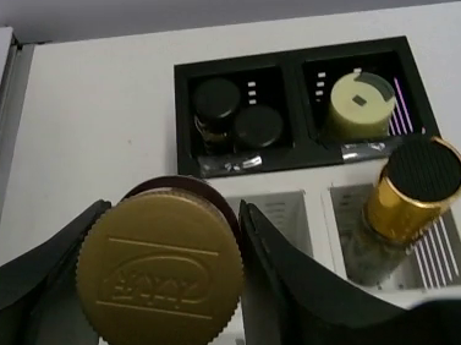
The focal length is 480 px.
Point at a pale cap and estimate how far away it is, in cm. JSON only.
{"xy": [358, 102], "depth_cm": 35.0}
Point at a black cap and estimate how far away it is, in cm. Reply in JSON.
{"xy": [412, 184], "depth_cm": 24.8}
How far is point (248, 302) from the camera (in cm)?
12.7
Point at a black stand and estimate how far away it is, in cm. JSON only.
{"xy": [295, 93], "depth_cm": 36.3}
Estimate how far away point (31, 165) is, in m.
0.52
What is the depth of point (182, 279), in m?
0.08
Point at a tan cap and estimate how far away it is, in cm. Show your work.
Pixel: (160, 278)
Opposite edges: (75, 282), (241, 257)
Size in pixels = √((241 - 75)² + (282 - 257)²) = 168 px
Actual size ≈ 2.9 cm
Distance from the camera = focal length · actual size / size in pixels = 480 · 2.9 / 168 = 8.3 cm
